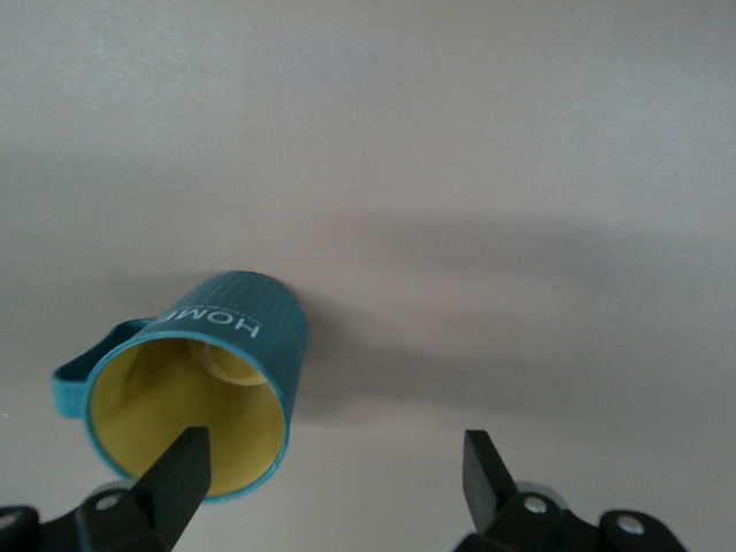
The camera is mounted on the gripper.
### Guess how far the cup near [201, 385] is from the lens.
approx. 26.1 cm

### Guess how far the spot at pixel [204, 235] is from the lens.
approx. 25.4 cm

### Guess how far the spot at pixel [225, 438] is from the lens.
approx. 23.1 cm

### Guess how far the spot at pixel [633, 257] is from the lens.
approx. 25.8 cm

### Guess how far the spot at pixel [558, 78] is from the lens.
approx. 23.1 cm

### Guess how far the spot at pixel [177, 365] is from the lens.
approx. 25.3 cm

